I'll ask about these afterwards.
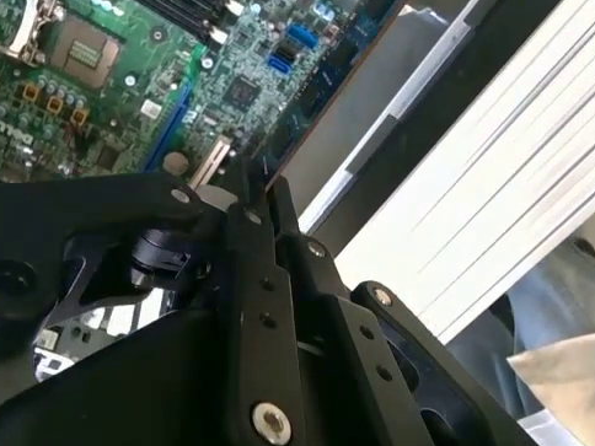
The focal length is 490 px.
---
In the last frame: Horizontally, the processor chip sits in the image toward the left.
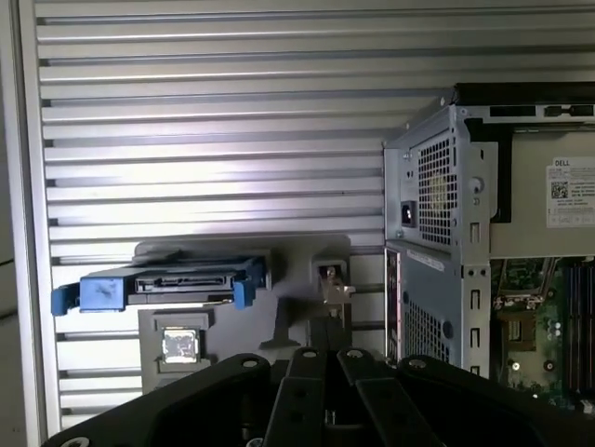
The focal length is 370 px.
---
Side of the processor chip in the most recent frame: left.
